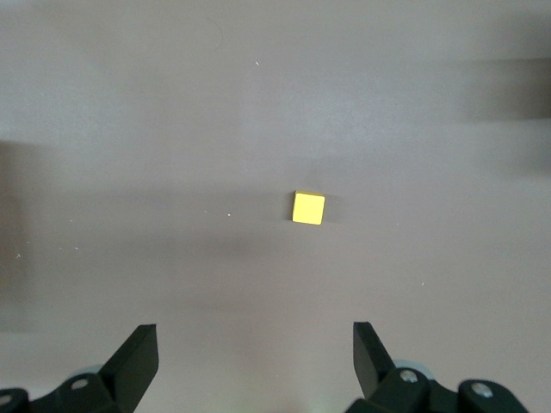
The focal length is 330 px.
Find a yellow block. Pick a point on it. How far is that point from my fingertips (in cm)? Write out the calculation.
Where the fingertips would meet: pixel (255, 329), depth: about 16.4 cm
Yellow block: pixel (308, 204), depth: about 57.3 cm
Ahead = object depth - fingertip depth = 57.3 - 16.4 = 40.9 cm
Right of the fingertips: about 6.4 cm
Down from the fingertips: about -6.6 cm
Distance = sqrt(ahead^2 + right^2 + down^2) = sqrt(40.9^2 + 6.4^2 + (-6.6)^2) = 41.9 cm
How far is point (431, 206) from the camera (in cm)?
60.8
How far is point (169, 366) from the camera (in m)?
0.694
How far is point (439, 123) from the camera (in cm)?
58.1
